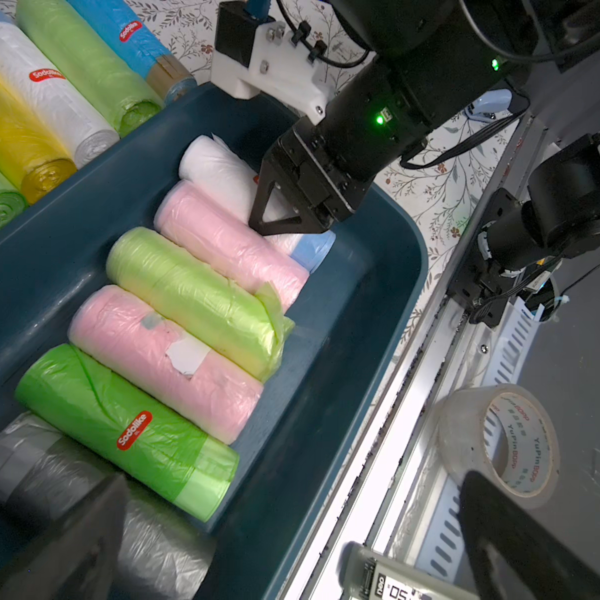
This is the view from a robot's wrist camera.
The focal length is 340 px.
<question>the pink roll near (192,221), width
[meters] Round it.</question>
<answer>About 0.05 m.</answer>
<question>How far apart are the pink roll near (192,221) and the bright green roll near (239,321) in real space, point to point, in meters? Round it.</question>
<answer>About 0.09 m.</answer>
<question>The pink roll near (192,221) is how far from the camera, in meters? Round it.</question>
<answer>About 0.27 m.</answer>
